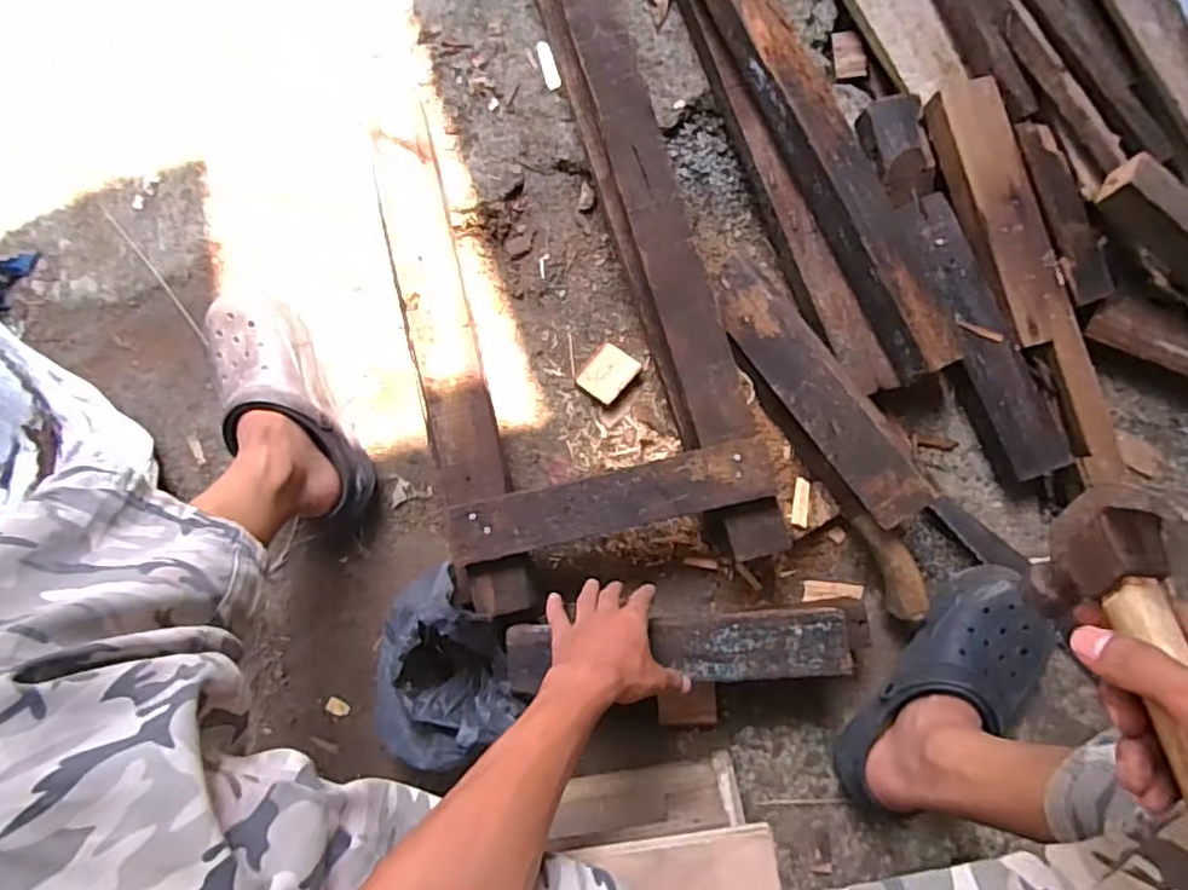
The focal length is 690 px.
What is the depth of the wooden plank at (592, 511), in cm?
66.8
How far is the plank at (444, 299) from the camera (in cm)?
71.2
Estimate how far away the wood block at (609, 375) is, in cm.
77.7
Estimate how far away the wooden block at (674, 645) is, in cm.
65.8
